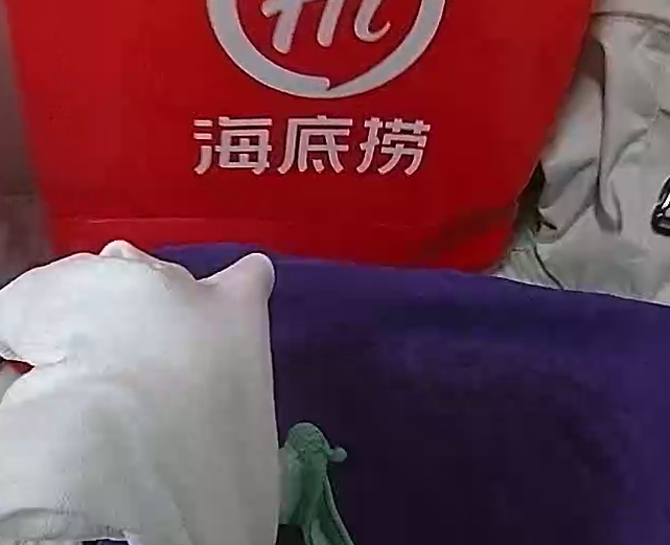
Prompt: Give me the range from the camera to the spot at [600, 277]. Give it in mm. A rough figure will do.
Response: 337

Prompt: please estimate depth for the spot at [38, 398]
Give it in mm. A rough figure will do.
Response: 94

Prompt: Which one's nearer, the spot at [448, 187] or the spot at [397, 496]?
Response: spot at [397, 496]

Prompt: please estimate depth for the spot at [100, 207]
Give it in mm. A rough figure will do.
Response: 259

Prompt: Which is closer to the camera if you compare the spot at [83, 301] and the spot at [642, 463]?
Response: spot at [83, 301]

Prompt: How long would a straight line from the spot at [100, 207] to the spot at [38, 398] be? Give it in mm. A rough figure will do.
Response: 180

